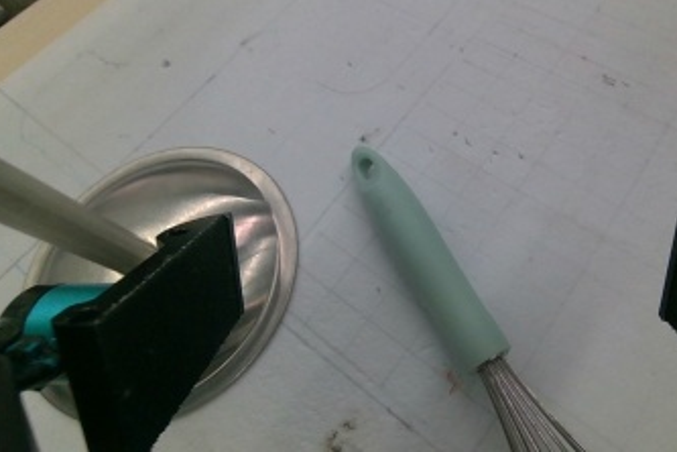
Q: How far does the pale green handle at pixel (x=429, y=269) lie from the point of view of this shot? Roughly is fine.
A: Relative to the camera, the pale green handle at pixel (x=429, y=269) sits at a depth of 8 inches.
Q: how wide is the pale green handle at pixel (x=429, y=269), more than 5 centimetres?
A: no
